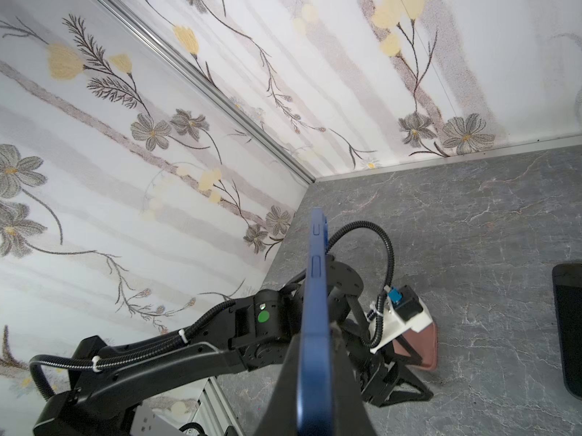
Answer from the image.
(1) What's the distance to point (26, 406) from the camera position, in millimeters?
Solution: 647
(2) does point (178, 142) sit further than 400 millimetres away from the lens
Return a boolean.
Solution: true
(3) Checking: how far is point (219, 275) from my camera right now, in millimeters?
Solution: 868
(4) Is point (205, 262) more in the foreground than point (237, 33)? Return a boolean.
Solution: false
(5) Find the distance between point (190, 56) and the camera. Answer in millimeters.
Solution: 737
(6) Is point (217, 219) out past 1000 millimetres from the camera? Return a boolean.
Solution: false
